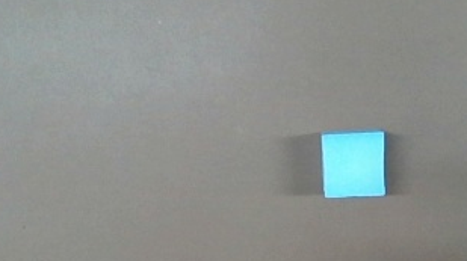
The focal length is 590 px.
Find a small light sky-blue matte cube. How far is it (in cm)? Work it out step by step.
Location: (351, 153)
Edges: (353, 133), (354, 197)
Size in pixels = sqrt((354 - 353)**2 + (197 - 133)**2) = 64 px
Physical size ~ 6.1 cm
Distance = focal length * physical size / size in pixels = 590 * 6.1 / 64 = 56.2 cm
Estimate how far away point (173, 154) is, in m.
0.63
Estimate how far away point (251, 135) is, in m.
0.62
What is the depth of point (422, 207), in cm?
62.7
